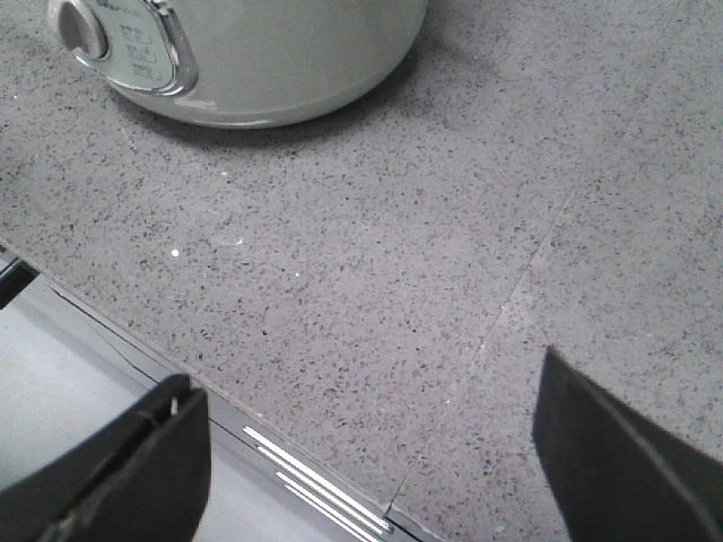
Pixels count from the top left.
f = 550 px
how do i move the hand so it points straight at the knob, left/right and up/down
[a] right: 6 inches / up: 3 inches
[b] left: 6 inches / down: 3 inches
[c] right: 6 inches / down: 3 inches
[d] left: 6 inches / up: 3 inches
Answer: [d]
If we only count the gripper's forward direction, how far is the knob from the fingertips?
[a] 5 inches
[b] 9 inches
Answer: [b]
